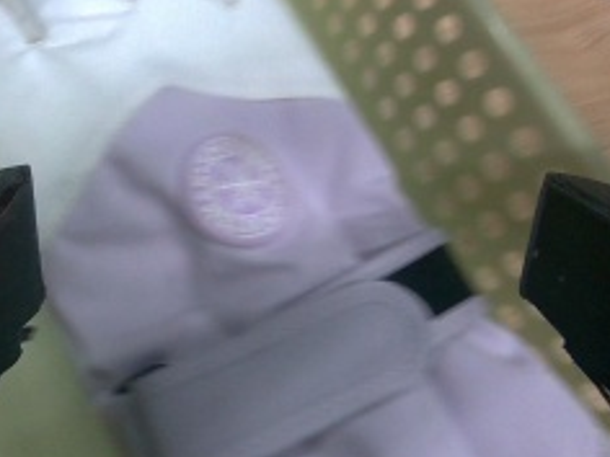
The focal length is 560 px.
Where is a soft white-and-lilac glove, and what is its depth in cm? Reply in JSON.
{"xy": [200, 179], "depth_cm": 13.5}
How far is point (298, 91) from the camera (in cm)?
16.2
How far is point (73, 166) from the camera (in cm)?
13.8
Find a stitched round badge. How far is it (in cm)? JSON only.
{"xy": [239, 187], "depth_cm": 13.8}
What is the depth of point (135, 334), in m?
0.136
